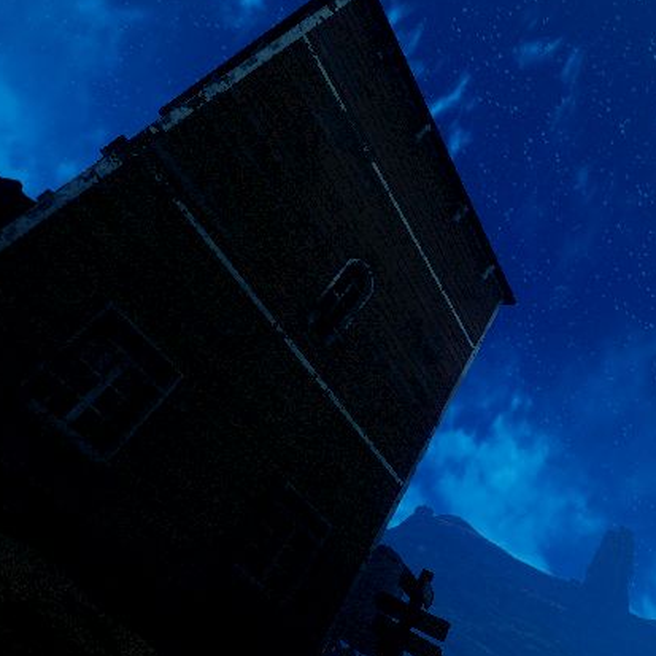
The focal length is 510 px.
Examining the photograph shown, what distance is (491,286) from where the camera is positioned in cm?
1313

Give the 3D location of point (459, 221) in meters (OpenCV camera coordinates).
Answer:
(3.22, -2.59, 12.18)

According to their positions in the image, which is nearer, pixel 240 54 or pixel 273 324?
pixel 273 324

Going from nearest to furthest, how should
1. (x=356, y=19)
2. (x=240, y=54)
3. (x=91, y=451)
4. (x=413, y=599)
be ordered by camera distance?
1. (x=91, y=451)
2. (x=413, y=599)
3. (x=356, y=19)
4. (x=240, y=54)

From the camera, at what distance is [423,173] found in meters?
11.2

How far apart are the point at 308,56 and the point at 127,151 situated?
4.01m

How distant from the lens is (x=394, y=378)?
10.4 m

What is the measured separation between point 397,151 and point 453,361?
490cm

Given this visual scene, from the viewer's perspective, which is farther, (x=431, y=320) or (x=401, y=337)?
(x=431, y=320)

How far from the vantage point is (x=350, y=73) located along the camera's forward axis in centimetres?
974

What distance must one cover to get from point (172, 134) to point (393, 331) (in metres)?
5.46

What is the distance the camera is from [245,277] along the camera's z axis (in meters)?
8.05

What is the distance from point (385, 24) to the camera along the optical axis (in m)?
10.1

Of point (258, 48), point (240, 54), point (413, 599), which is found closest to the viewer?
point (413, 599)

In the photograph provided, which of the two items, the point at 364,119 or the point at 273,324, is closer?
the point at 273,324

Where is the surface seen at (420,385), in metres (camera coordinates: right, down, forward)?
(2.04, 1.24, 10.99)

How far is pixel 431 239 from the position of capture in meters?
11.4

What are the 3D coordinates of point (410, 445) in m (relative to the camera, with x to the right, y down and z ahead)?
(1.79, 2.50, 10.71)

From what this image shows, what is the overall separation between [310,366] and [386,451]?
270 centimetres

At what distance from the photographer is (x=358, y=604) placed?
62.0ft

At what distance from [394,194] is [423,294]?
224cm

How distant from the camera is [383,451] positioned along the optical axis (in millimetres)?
10134

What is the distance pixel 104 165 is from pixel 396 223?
19.0ft
